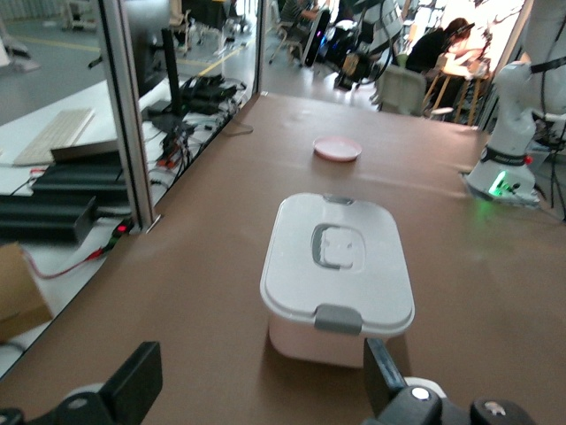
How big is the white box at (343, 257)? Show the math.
Real size ≈ 32.1 cm
Edge pixels: (326, 362), (353, 200)
Size in the image = √((353 − 326)² + (362 − 200)²) = 164 px
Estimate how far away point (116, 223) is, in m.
0.817
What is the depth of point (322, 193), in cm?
104.8
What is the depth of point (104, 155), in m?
0.966
